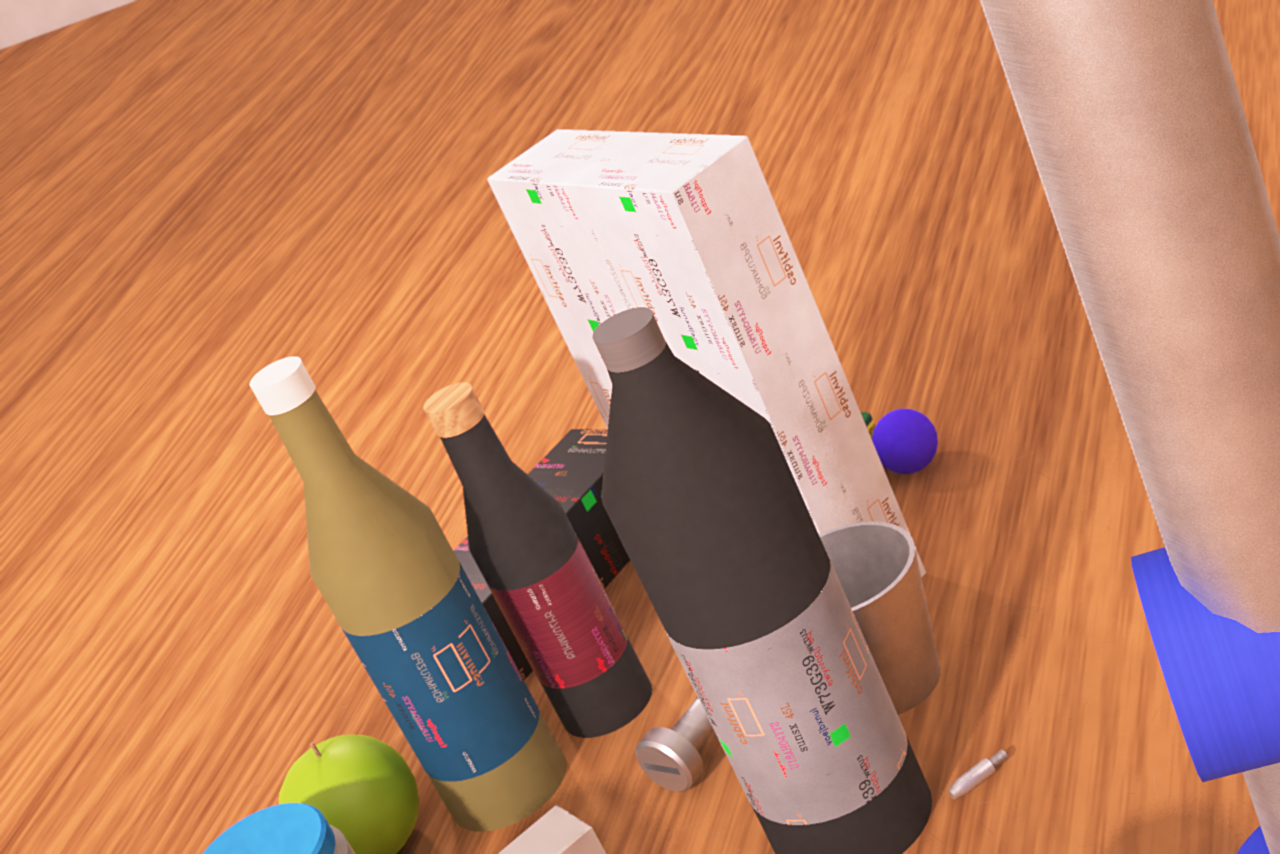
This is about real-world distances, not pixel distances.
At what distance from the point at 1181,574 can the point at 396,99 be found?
6.491ft

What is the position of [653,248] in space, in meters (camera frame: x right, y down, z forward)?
(0.007, -0.098, 1.084)

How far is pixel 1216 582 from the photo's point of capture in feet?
2.372

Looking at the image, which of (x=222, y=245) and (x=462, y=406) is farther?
(x=222, y=245)

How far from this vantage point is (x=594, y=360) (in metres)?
1.214

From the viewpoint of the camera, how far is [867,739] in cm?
96.9

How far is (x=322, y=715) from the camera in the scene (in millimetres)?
1338

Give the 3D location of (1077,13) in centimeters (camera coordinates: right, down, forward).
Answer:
(13.6, -12.9, 61.4)

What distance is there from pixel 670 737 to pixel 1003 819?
0.652ft

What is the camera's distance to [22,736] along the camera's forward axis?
1487 millimetres

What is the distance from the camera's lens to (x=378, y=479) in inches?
42.48

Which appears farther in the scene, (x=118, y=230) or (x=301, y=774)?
(x=118, y=230)

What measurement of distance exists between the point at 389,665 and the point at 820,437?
27.5 centimetres

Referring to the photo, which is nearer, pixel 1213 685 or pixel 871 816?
pixel 1213 685

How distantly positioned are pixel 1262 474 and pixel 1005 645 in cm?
42.9

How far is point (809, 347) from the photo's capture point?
3.646 feet

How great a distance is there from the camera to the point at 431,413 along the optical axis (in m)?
1.103
